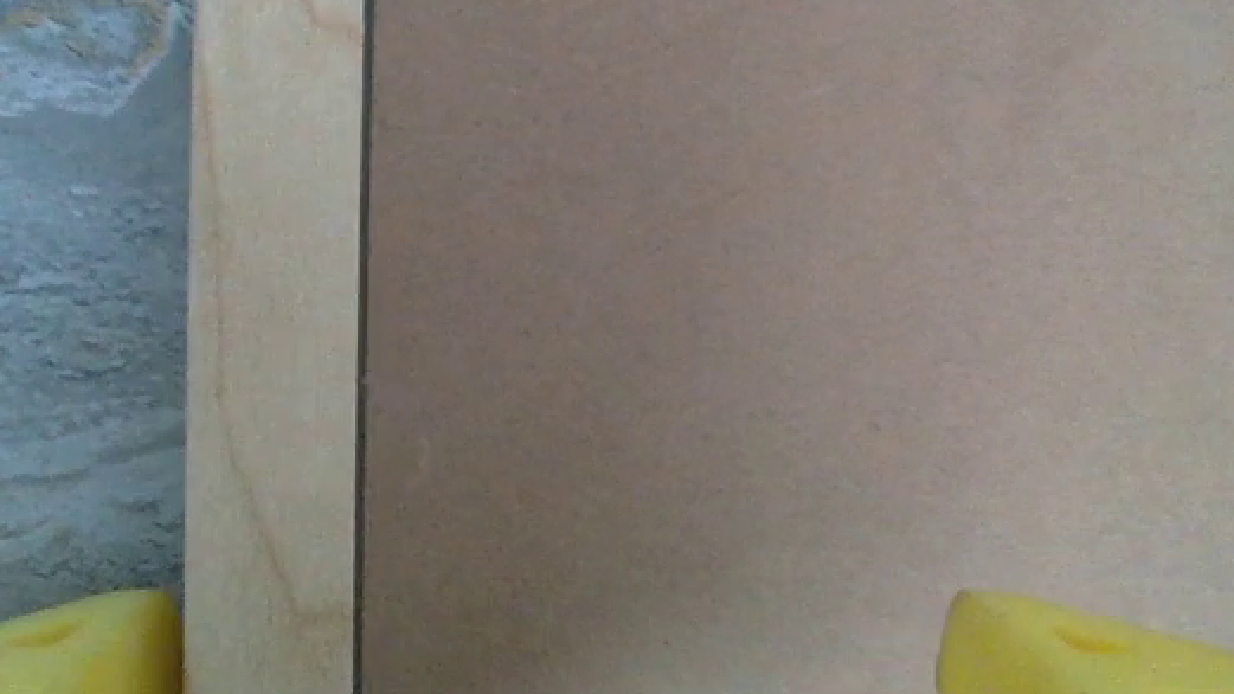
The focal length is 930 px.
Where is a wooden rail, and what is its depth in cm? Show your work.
Location: (280, 294)
Opposite edges: (191, 292), (359, 295)
Size in pixels = √((359 − 191)² + (295 − 292)²) = 168 px
True size ≈ 1.5 cm
Distance from the camera = focal length × true size ÷ size in pixels = 930 × 1.5 ÷ 168 = 8.3 cm
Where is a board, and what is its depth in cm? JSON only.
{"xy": [825, 247], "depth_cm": 12.8}
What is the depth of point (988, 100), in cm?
13.8
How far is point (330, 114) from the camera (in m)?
0.088
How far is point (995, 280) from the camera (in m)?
0.139
